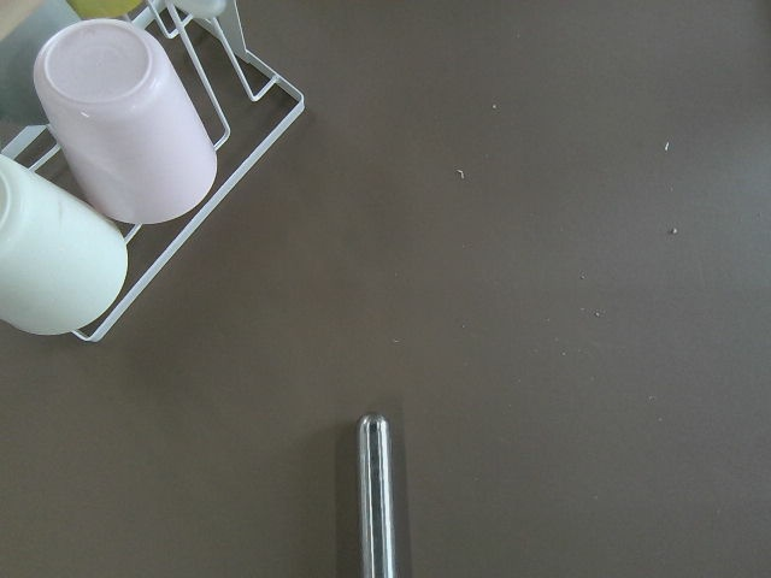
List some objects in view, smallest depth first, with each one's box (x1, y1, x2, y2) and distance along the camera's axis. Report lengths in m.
1. white cup: [0, 155, 128, 335]; 0.257 m
2. pink cup: [34, 19, 217, 224]; 0.260 m
3. gray cup: [0, 0, 80, 125]; 0.295 m
4. white wire rack: [0, 0, 305, 342]; 0.388 m

